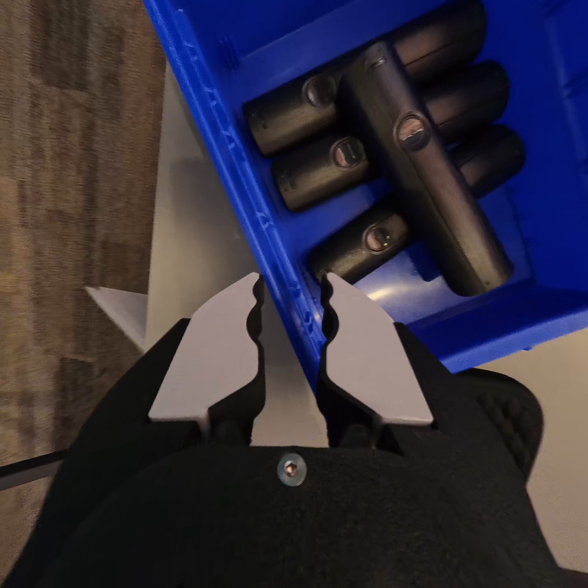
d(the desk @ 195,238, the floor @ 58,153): 114.1 cm.
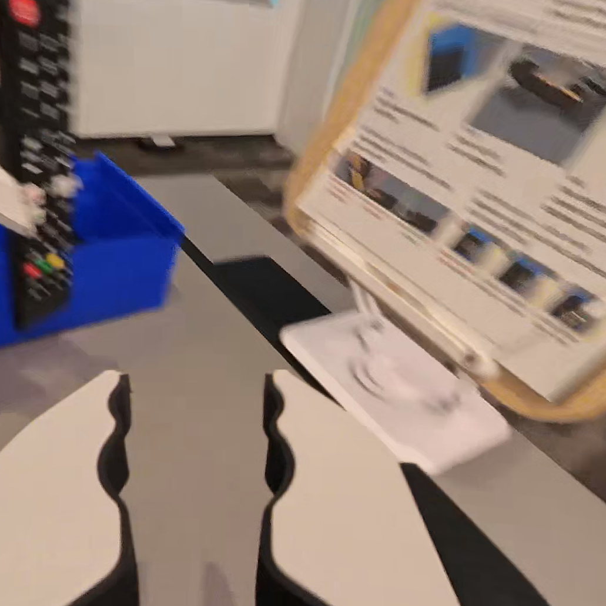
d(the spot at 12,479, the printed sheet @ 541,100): 41.5 cm.
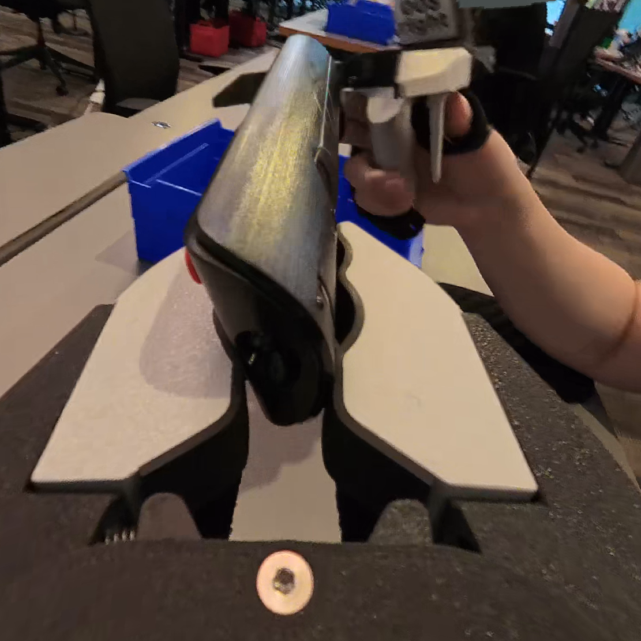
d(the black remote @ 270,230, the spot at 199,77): 415.4 cm.
